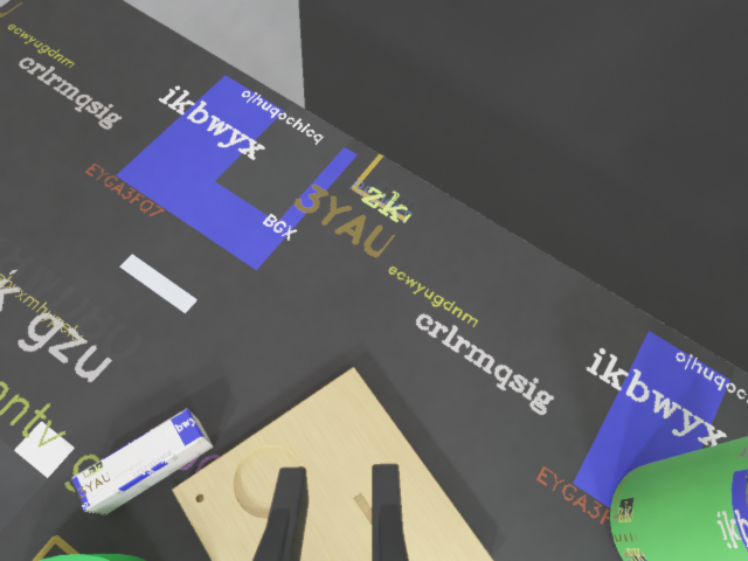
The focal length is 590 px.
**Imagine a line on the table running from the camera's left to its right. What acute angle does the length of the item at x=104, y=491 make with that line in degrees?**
Roughly 34 degrees

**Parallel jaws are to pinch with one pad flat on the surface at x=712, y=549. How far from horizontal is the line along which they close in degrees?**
Roughly 0 degrees

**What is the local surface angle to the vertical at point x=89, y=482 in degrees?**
Roughly 90 degrees

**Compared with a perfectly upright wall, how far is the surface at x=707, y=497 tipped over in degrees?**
Roughly 0 degrees

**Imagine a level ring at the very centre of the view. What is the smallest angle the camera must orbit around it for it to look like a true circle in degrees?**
Roughly 25 degrees

